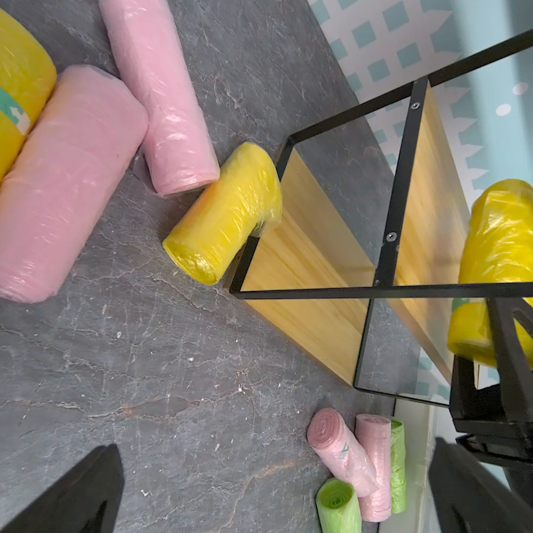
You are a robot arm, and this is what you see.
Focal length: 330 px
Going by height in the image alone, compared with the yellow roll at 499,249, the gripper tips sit lower.
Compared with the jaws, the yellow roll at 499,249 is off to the right.
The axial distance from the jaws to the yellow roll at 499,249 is 6 inches.
